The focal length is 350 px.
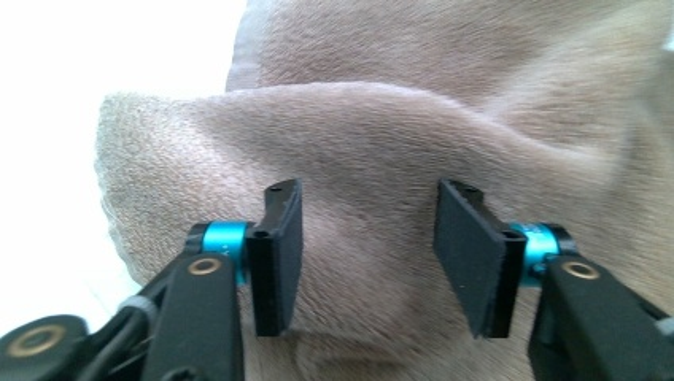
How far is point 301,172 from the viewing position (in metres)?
0.128

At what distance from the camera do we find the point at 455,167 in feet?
0.372

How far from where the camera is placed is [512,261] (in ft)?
0.236

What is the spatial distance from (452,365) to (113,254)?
0.164 meters

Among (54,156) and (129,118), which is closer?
(129,118)

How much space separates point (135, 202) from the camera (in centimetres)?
12.6

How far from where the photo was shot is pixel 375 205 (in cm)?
12.5

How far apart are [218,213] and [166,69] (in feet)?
0.587

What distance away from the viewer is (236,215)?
0.116 metres

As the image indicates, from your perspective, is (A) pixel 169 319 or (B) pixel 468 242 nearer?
(A) pixel 169 319

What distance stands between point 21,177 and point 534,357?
0.841ft

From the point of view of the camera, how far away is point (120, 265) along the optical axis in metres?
0.170

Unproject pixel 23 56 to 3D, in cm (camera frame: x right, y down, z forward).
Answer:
(-22.6, -9.7, 24.7)

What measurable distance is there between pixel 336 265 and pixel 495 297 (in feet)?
0.194

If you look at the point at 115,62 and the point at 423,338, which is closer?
the point at 423,338

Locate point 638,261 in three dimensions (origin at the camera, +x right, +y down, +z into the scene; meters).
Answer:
(0.109, 0.026, 0.124)

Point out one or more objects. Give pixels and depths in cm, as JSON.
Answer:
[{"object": "towel", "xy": [382, 135], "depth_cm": 11.8}]

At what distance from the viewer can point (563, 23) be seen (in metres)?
0.150
